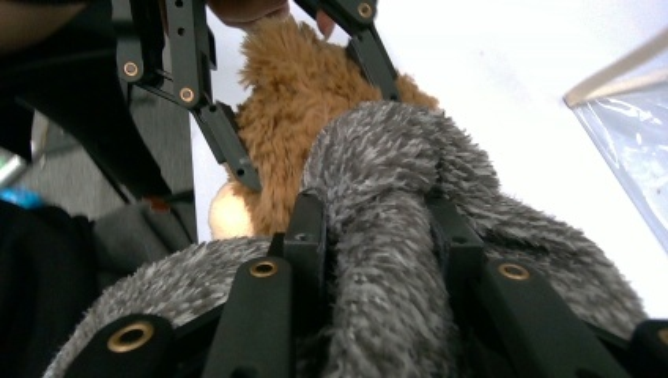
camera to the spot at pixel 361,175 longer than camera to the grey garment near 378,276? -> yes
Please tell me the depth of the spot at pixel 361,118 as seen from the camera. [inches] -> 3.8 inches
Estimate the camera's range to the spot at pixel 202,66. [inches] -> 5.3 inches
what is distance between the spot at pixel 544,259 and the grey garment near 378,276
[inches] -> 1.8 inches
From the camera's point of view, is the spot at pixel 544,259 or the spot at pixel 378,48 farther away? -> the spot at pixel 378,48
